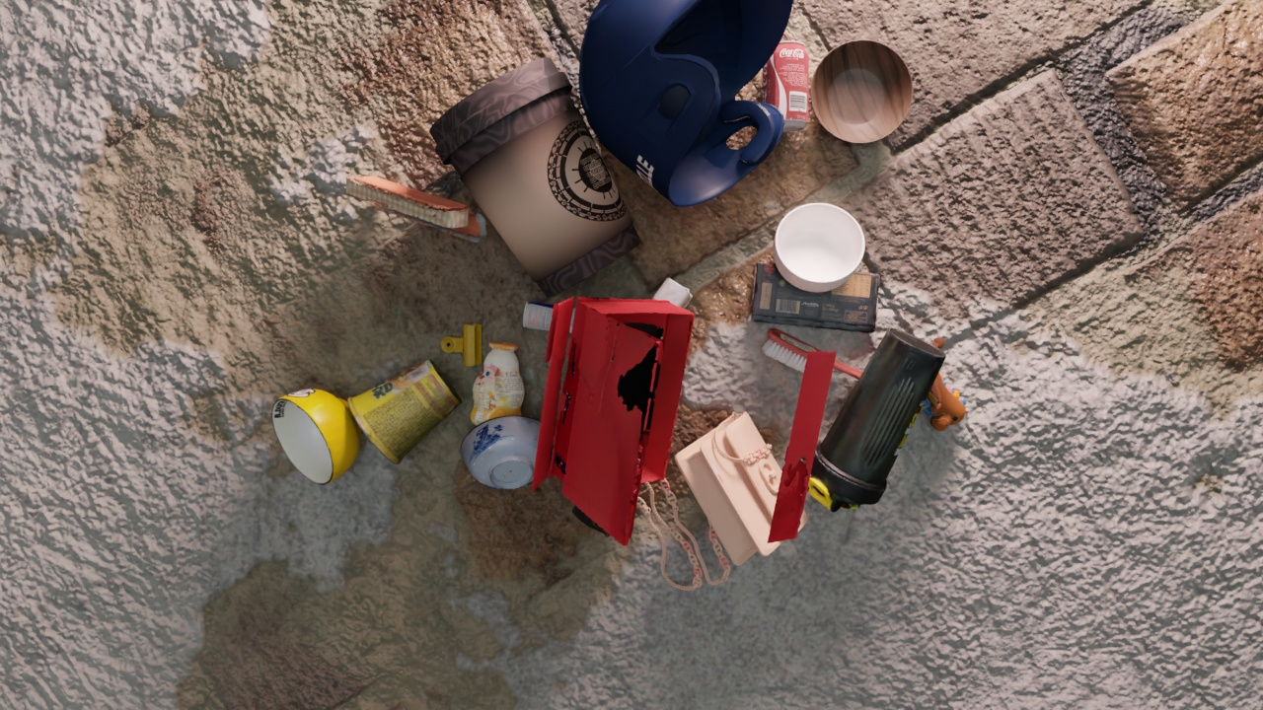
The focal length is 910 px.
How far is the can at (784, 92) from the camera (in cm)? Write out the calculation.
Endpoints: (787, 41), (787, 132)
Physical span ≈ 10.7 cm
Apparent span = 132 - 41 = 91 px
Distance from the camera = focal length × physical span / apparent span = 910 × 10.7 / 91 = 107.0 cm
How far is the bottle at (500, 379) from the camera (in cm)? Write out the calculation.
Endpoints: (491, 342), (484, 422)
Physical span ≈ 9.8 cm
Apparent span = √((491 - 484)² + (422 - 342)²) = 80 px
Distance from the camera = focal length × physical span / apparent span = 910 × 9.8 / 80 = 111.5 cm
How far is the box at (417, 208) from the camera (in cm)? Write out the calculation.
Endpoints: (347, 178), (486, 229)
Physical span ≈ 17.0 cm
Apparent span = √((486 - 347)² + (229 - 178)²) = 148 px
Distance from the camera = focal length × physical span / apparent span = 910 × 17.0 / 148 = 104.5 cm
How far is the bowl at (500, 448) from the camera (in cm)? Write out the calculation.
Endpoints: (460, 452), (536, 452)
Physical span ≈ 9.0 cm
Apparent span = 536 - 460 = 76 px
Distance from the camera = focal length × physical span / apparent span = 910 × 9.0 / 76 = 107.8 cm
